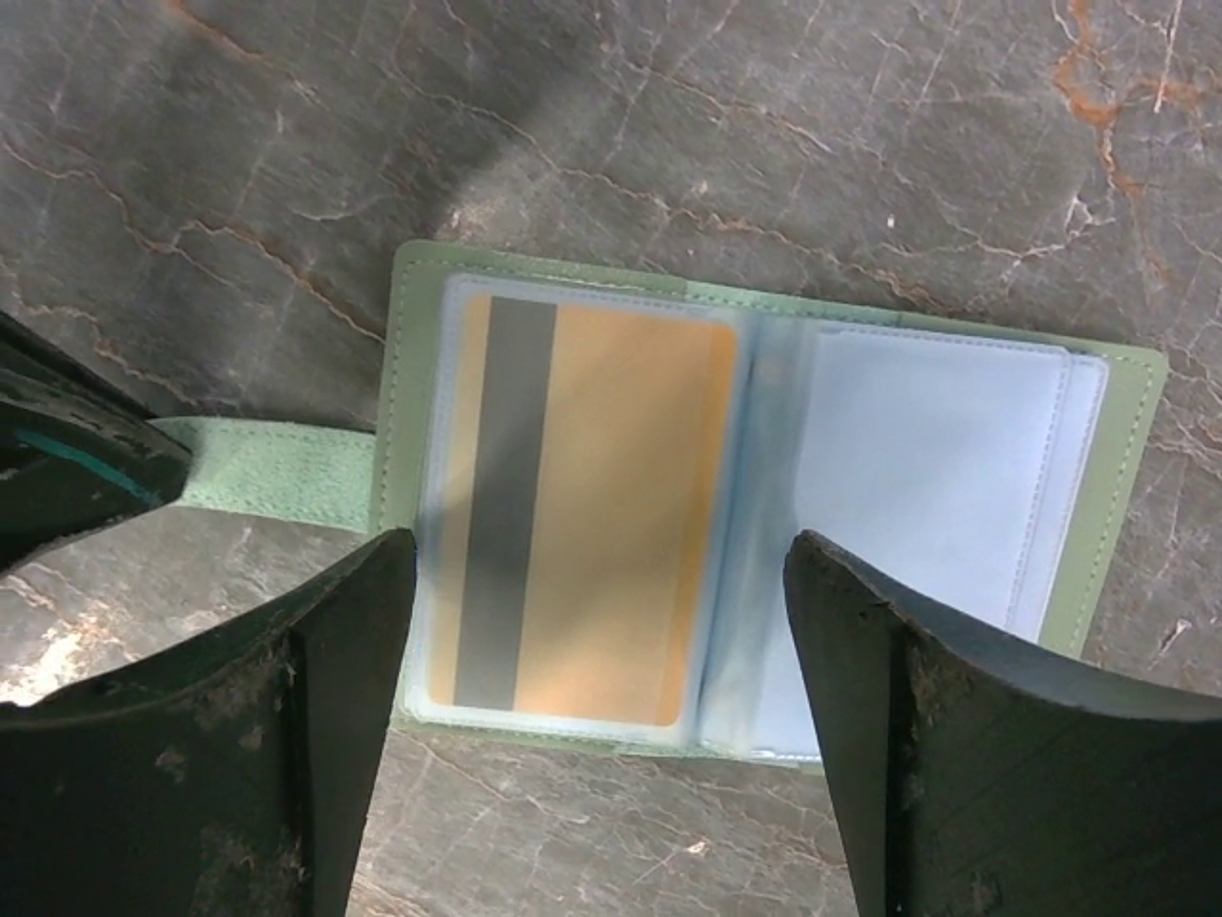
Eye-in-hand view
Okay, and how long is the gold credit card, in cm?
My estimate is 9.0 cm.
Distance between the gold credit card at (587, 447) and the small pale green card holder at (358, 482) please
I need it in cm.
Close to 4.8 cm.
What's the camera depth reading for the gold credit card, in cm?
15.5 cm, roughly.
